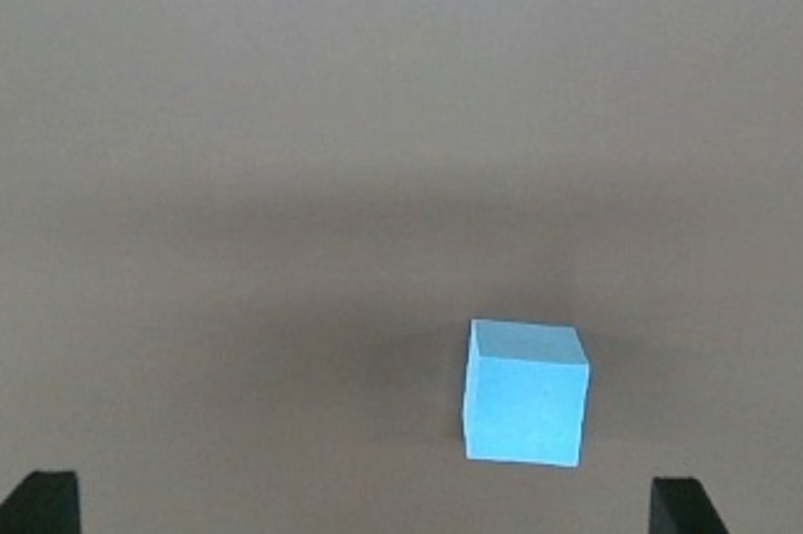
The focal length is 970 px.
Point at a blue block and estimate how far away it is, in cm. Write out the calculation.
Location: (524, 407)
Opposite edges: (519, 460), (532, 326)
Size in the image = √((532 - 519)² + (460 - 326)²) = 135 px
Real size ≈ 7.4 cm
Distance = focal length · real size / size in the image = 970 · 7.4 / 135 = 53.2 cm
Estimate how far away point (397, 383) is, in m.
0.578
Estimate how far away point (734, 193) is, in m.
0.556
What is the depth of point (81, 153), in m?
0.549
